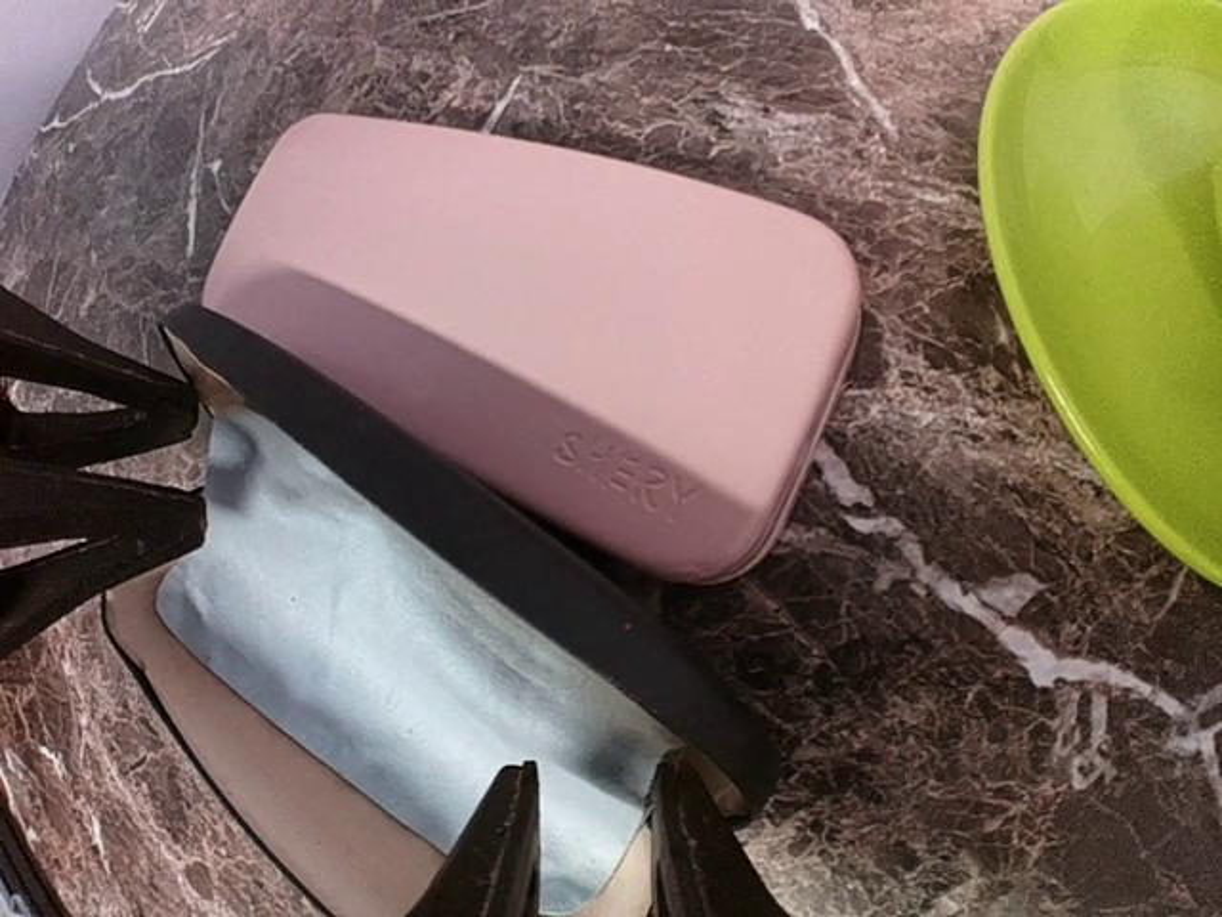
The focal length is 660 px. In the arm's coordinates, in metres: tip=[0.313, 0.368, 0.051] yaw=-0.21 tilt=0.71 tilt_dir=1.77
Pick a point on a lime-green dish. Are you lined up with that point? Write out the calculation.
Lime-green dish: at (1127, 251)
Where the gripper would land, going straight down: (622, 768)
Gap right in the image: about 0.112 m
Gap up in the image: about 0.097 m
Image right, in the arm's axes = (cos(yaw), sin(yaw)) = (cos(-0.21), sin(-0.21)) = (0.978, -0.208)
Image up, in the arm's axes = (-sin(yaw), cos(yaw)) = (0.208, 0.978)
Move = gap right * image right + gap up * image up = 0.112 * (0.978, -0.208) + 0.097 * (0.208, 0.978) = (0.130, 0.072) m
Target = tip + move = (0.313, 0.368) + (0.130, 0.072) = (0.443, 0.440) m
Distance to move = sqrt(0.130^2 + 0.072^2) = 0.149 m
Lined up (within 0.02 m)? 0.149 >= 0.02, so no
